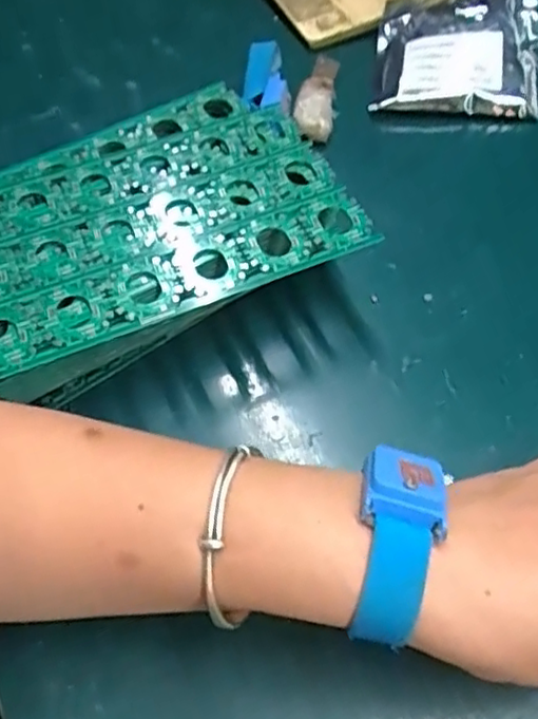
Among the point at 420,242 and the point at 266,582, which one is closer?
the point at 266,582

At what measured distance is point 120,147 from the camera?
0.394 metres

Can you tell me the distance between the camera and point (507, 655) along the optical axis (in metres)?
0.221

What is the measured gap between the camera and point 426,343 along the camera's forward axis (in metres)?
0.370

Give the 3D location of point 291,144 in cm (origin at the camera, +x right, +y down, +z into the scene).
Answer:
(1.3, -12.2, 39.0)

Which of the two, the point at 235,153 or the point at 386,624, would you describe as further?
the point at 235,153

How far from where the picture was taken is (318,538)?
0.221 metres

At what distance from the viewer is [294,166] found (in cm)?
38.0

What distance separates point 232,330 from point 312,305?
4.9cm

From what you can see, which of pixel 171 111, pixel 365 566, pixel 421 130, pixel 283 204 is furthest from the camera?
pixel 421 130

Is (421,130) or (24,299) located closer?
(24,299)

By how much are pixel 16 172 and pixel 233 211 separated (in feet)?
0.414

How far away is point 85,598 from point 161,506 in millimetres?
50

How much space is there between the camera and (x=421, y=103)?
19.13 inches

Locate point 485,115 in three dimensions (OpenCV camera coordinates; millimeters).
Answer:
(152, -171, 486)

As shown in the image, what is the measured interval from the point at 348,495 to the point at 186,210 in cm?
19.0

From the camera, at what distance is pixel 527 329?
37.4cm

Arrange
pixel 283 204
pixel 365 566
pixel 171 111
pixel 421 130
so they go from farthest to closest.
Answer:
1. pixel 421 130
2. pixel 171 111
3. pixel 283 204
4. pixel 365 566

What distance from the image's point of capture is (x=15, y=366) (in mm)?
300

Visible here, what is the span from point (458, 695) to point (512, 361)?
169mm

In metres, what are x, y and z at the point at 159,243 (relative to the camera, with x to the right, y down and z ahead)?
(-0.055, -0.058, 0.343)

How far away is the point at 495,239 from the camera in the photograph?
0.429 metres

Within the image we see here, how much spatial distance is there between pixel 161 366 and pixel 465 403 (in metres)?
0.165
